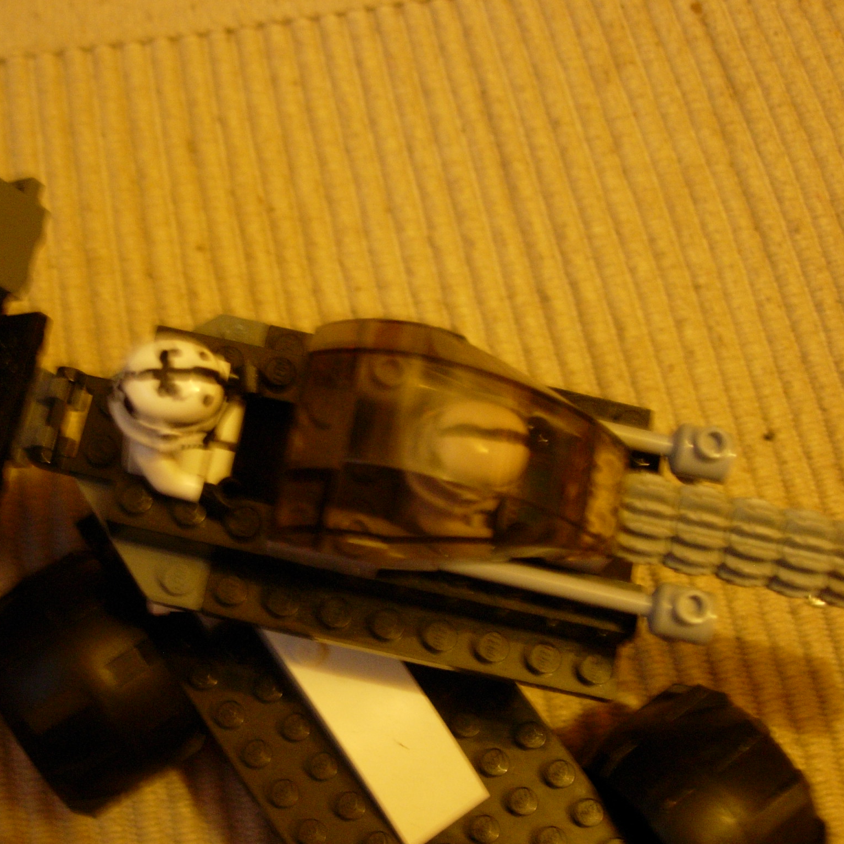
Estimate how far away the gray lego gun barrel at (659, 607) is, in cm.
18.8
